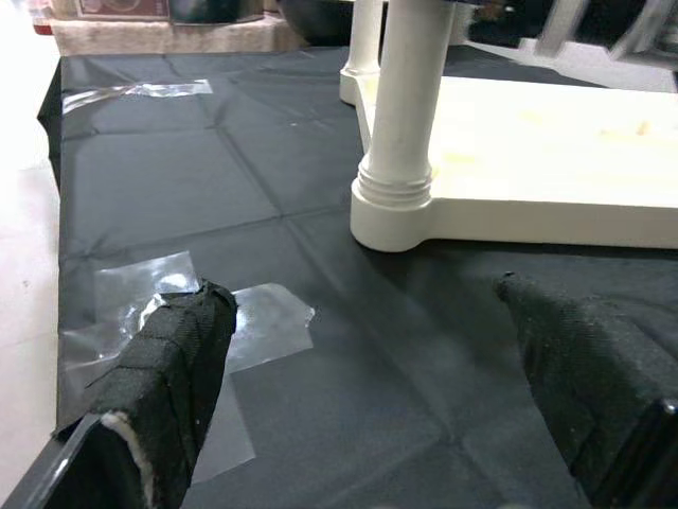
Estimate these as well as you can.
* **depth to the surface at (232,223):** 12.3 inches
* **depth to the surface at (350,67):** 20.8 inches
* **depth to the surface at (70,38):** 35.2 inches
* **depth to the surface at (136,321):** 9.0 inches
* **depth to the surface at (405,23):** 8.9 inches
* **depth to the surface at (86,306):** 9.3 inches
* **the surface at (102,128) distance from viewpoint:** 16.8 inches
